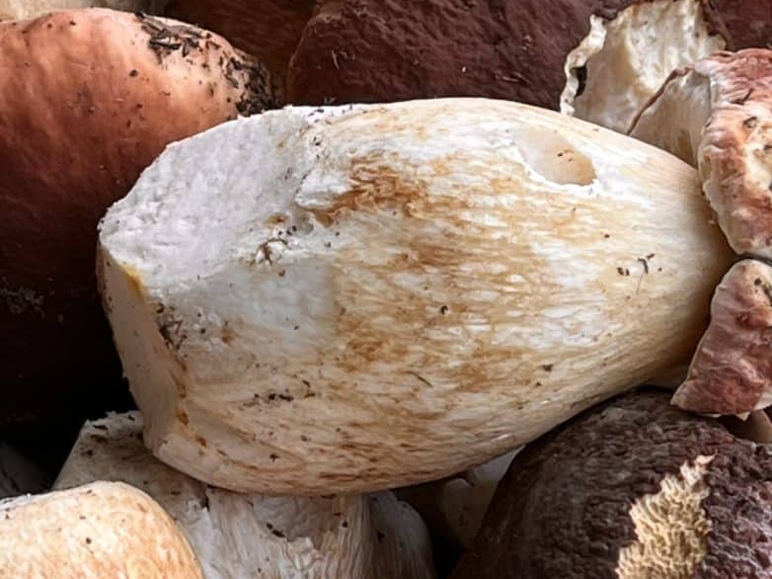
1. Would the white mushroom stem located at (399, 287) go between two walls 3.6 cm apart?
no
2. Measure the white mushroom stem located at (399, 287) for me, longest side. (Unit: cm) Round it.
11 cm
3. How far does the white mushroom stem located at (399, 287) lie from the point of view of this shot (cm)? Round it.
53 cm
